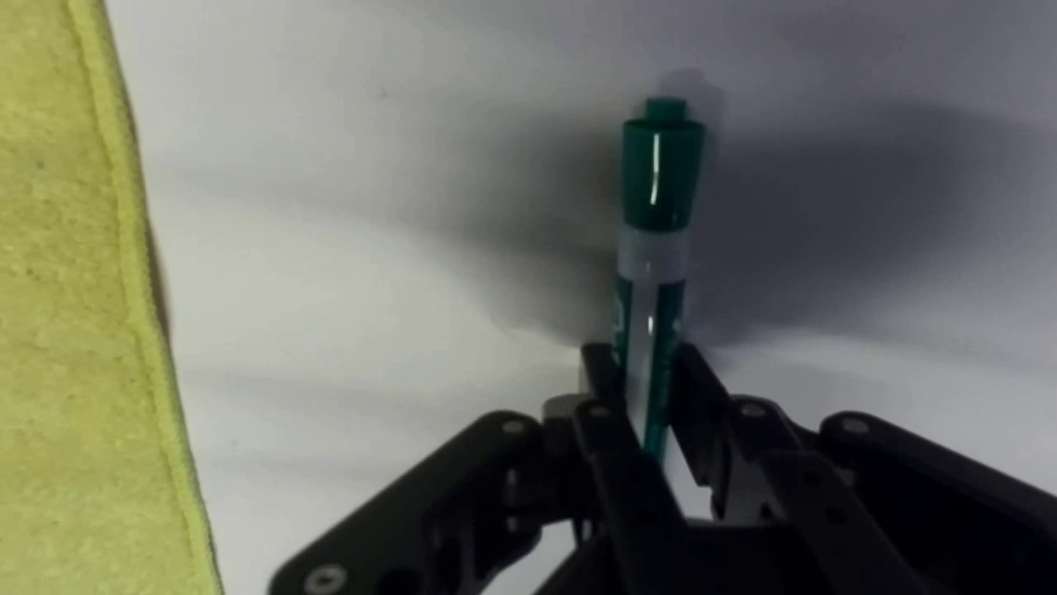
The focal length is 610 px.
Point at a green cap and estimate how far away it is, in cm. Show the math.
Pixel: (662, 137)
Opposite edges: (660, 231), (664, 98)
Apparent size = sqrt((664 - 660)^2 + (231 - 98)^2) = 133 px
Physical size: about 3.0 cm
Distance from the camera = focal length * physical size / apparent size = 610 * 3.0 / 133 = 13.8 cm
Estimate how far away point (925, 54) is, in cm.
13.9
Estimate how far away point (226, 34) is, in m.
0.13
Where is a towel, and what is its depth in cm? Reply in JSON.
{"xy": [104, 527], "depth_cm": 19.6}
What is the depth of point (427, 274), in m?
0.16
